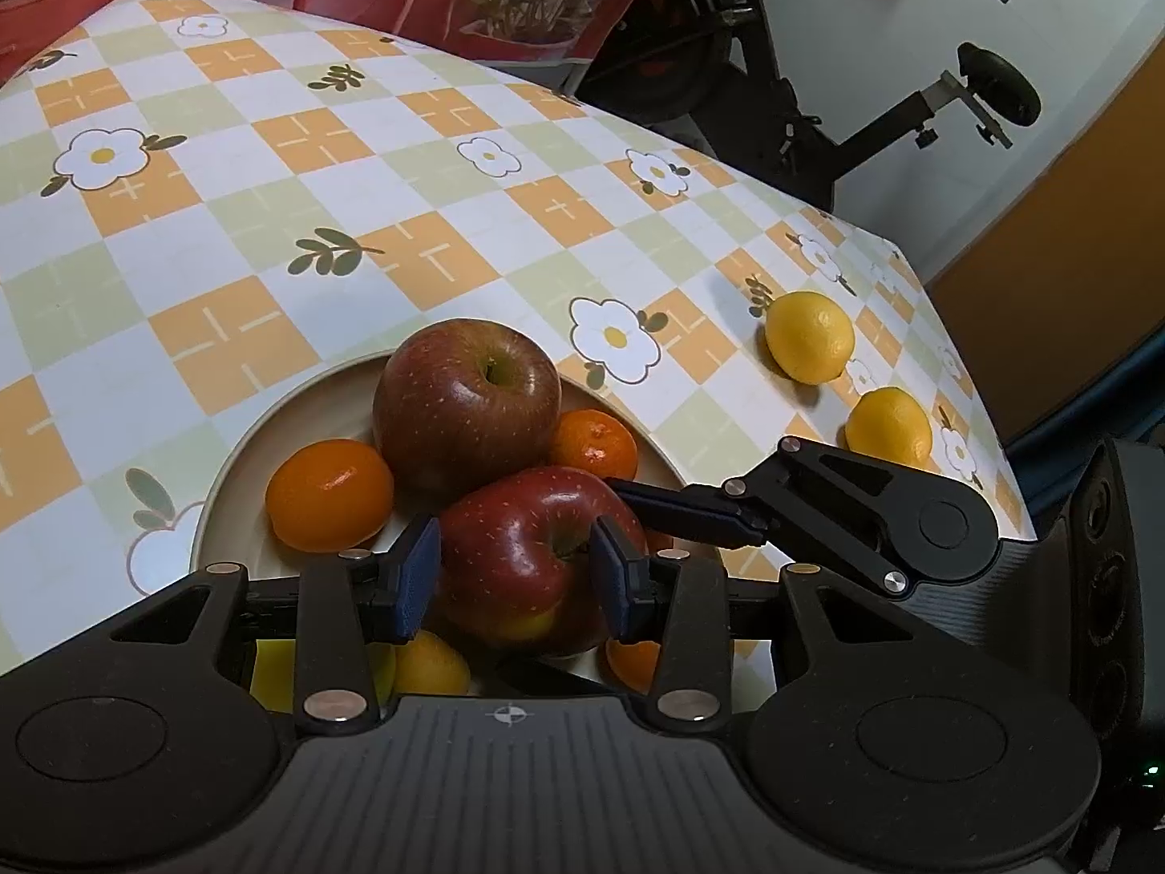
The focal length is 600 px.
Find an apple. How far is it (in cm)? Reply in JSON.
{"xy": [467, 393], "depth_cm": 18.2}
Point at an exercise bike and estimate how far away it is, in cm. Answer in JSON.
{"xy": [668, 64], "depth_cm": 122.8}
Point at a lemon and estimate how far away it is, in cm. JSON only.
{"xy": [806, 328], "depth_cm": 33.2}
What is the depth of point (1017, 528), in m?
0.40
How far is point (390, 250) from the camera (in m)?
0.29
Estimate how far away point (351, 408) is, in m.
0.21
